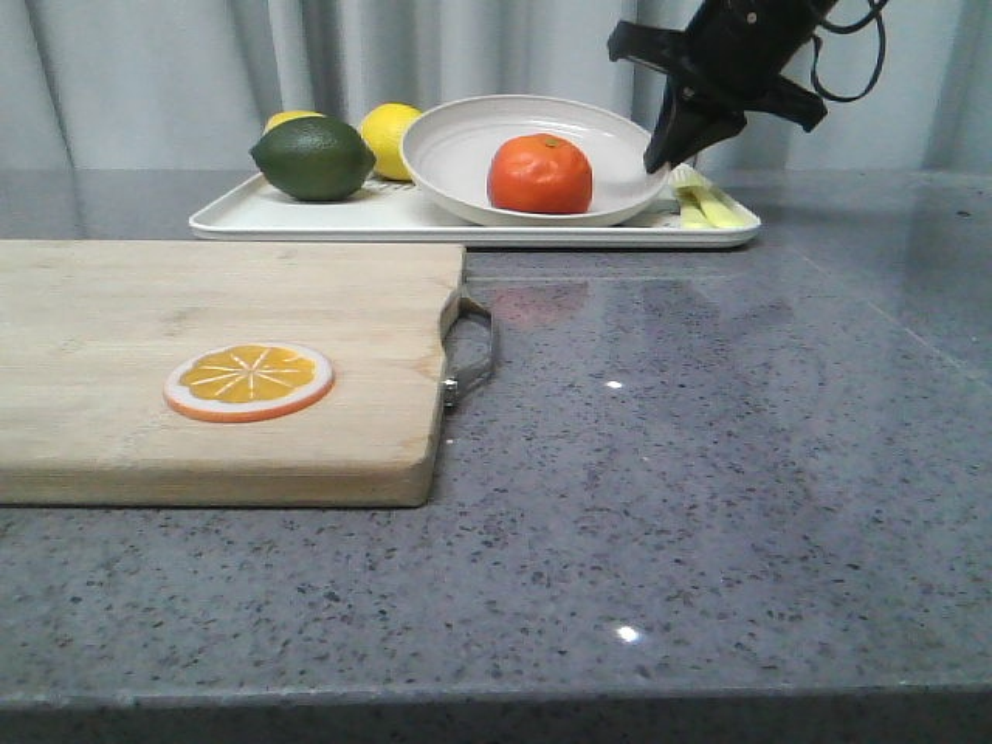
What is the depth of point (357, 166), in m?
0.59
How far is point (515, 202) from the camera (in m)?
0.48
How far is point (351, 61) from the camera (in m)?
0.74
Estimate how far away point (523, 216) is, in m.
0.48
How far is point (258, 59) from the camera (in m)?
0.78
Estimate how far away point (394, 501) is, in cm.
22.9
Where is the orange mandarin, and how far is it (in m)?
(527, 172), 0.478 m
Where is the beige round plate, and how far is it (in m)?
(450, 151), 0.593 m
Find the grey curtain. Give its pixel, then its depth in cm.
(927, 109), 74.8 cm
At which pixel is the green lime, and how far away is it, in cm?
(299, 158), 57.3 cm
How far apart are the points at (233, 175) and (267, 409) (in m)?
0.57
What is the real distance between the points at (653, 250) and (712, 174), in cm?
32.5
